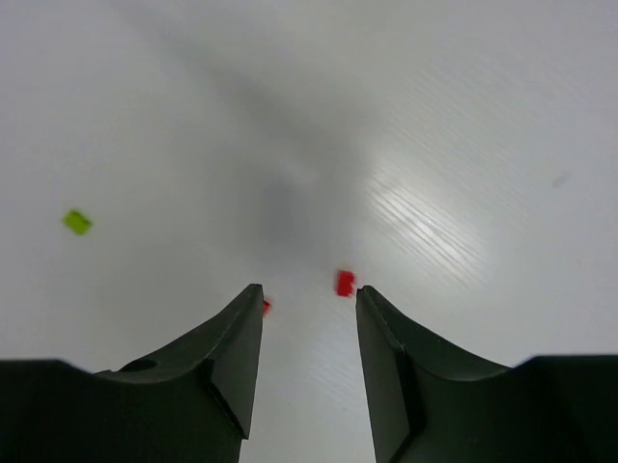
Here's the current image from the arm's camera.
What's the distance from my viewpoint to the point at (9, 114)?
10.1 inches from the camera.
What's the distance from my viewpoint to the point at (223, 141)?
9.9 inches from the camera.
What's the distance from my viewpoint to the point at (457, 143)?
9.6 inches from the camera.
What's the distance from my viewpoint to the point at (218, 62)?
9.5 inches from the camera.
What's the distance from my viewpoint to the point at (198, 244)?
10.5 inches from the camera.
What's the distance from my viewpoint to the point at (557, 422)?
1.3 inches from the camera.
